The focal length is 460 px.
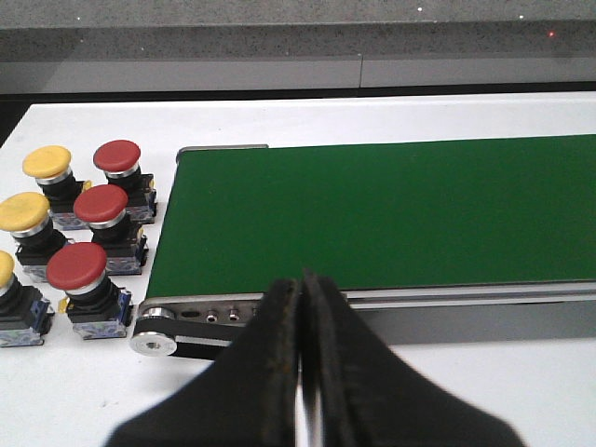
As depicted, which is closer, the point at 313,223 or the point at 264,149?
the point at 313,223

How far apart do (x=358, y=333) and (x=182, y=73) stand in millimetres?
532

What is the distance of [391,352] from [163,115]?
0.531 metres

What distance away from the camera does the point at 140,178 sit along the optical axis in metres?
0.409

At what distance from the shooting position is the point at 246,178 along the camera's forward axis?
1.218ft

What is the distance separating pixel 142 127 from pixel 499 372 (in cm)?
44.5

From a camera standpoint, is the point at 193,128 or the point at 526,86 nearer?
the point at 193,128

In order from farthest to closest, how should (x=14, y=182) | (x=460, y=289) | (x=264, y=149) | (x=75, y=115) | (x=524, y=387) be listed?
(x=75, y=115)
(x=14, y=182)
(x=264, y=149)
(x=524, y=387)
(x=460, y=289)

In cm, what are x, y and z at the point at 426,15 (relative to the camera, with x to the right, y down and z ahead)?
(14.5, -21.2, 52.0)

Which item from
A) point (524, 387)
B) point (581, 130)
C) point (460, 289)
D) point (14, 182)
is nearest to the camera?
point (460, 289)

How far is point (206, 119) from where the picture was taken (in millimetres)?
553

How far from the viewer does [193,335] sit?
276mm

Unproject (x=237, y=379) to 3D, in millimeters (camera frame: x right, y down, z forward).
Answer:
(-9, 27, 70)

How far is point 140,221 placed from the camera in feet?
1.403

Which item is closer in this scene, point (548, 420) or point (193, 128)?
point (548, 420)

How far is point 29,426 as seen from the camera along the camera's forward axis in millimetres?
302

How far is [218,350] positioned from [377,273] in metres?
0.115

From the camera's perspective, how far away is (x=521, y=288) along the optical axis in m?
0.295

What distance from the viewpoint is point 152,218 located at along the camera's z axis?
0.428m

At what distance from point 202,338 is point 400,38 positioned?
40.6cm

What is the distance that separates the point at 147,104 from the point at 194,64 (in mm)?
81

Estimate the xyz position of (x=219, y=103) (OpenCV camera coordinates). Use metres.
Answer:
(-0.100, -0.125, 0.577)

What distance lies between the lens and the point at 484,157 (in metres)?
0.382
